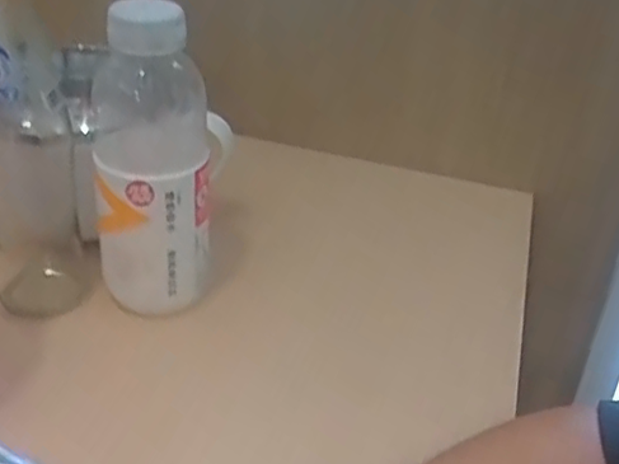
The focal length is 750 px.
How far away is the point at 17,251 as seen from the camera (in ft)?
1.551

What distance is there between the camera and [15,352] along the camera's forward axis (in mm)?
439

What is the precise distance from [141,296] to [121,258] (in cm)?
2.7

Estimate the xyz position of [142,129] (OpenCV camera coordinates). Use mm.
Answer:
(-97, -60, 438)

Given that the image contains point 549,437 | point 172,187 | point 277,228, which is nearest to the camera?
point 549,437

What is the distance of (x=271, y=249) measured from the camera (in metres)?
0.563

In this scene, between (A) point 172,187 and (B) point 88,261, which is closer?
(A) point 172,187

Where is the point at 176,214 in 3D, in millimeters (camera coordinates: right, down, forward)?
(-76, -10, 426)

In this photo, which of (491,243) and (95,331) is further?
(491,243)

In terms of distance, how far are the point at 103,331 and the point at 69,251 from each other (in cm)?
5.6

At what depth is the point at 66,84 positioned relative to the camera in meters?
0.530

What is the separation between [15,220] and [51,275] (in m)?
0.041

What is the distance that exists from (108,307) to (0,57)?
16.9 centimetres

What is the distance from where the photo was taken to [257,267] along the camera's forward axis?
55.3cm

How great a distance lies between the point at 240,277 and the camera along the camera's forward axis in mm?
539

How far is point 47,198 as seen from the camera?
467mm

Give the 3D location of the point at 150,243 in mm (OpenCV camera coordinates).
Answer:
(-92, 7, 436)

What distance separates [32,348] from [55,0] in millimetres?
367

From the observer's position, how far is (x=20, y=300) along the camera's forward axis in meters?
0.471

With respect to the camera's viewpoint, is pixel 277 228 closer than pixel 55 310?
No

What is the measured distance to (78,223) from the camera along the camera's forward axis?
45.9cm

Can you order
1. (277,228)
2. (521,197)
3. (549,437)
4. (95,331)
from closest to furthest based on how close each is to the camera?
1. (549,437)
2. (95,331)
3. (277,228)
4. (521,197)

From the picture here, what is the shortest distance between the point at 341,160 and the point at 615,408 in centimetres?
34.4
